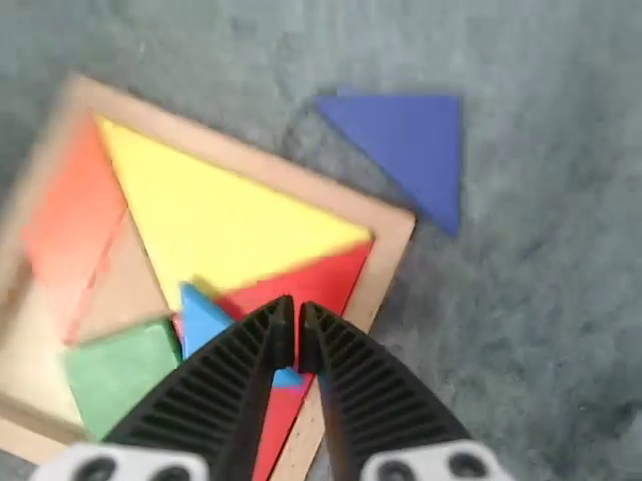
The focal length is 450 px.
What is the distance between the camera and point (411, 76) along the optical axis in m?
0.157

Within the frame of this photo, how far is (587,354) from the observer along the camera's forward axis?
15.7 centimetres

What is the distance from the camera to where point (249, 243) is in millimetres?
147

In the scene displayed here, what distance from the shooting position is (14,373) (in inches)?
6.04

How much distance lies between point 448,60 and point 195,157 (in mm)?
92

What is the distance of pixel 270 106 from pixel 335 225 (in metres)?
0.047

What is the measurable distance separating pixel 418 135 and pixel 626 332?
0.099 m

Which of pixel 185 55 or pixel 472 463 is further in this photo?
pixel 185 55

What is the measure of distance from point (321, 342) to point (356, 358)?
0.010m

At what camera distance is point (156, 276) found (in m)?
0.147

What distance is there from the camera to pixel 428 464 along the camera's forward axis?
0.072m

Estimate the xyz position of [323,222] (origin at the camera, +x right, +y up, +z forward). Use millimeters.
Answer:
(3, 4, 147)

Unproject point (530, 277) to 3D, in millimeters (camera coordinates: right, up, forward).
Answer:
(74, -15, 157)

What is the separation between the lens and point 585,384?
0.156 m

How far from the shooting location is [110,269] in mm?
148

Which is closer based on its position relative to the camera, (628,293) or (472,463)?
(472,463)

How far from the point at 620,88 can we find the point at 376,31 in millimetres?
86

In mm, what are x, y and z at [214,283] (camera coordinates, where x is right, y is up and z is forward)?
(-33, -16, 146)

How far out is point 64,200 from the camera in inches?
5.83

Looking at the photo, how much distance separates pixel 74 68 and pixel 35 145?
0.029 m

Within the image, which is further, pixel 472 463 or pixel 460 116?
pixel 460 116
